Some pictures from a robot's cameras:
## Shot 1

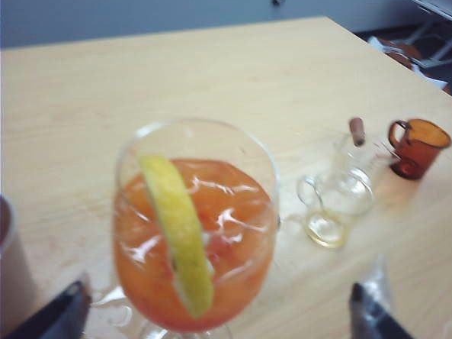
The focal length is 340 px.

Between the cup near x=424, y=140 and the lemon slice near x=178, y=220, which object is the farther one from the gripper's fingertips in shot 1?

cup

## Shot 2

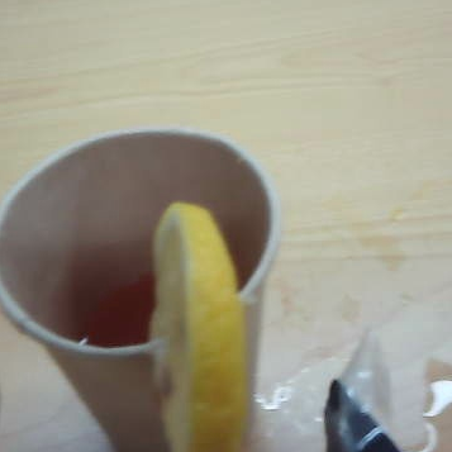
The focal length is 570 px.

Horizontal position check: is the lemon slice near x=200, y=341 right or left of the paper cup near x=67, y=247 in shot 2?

right

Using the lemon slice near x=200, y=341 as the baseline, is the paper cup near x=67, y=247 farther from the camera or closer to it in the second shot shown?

farther

